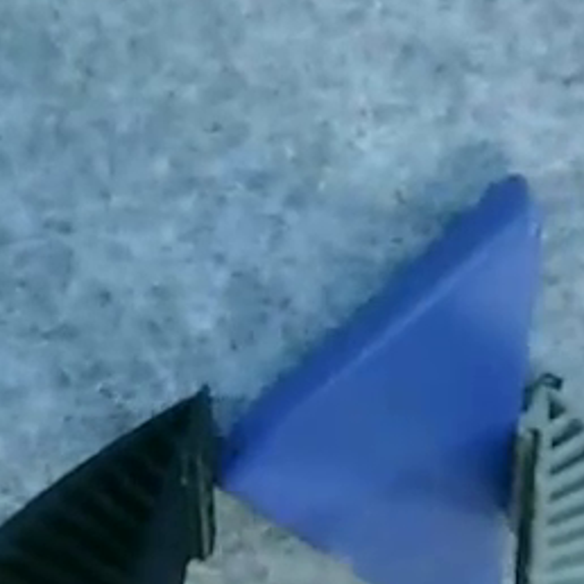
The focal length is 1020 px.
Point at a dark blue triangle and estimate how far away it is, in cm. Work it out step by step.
Location: (374, 453)
Endpoints: (274, 385), (519, 415)
Size in pixels = sqrt((519 - 274)^2 + (415 - 385)^2) = 247 px
Real size ≈ 2.7 cm
Depth = focal length * real size / size in pixels = 1020 * 2.7 / 247 = 11.1 cm
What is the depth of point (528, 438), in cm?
11.2
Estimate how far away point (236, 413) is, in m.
0.118
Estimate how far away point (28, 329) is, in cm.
11.1
